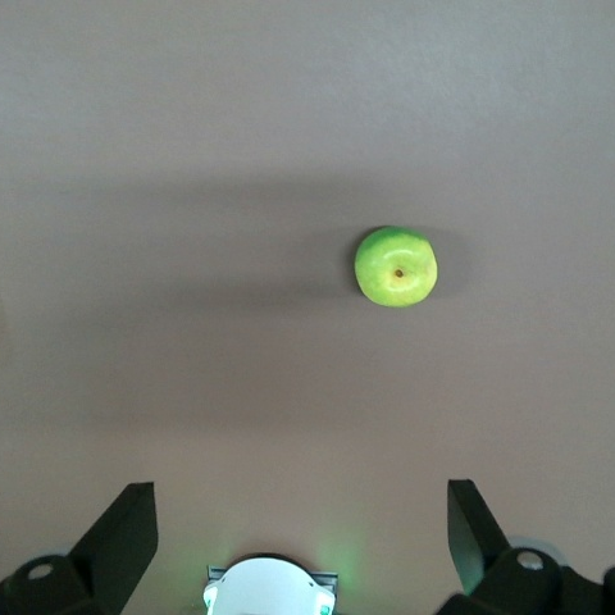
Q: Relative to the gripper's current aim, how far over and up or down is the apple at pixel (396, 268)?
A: right 7.2 cm; up 6.3 cm
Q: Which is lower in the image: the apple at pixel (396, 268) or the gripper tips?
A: the gripper tips
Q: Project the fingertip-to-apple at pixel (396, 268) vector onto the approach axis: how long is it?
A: 31.6 cm
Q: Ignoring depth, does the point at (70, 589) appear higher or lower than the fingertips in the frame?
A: lower
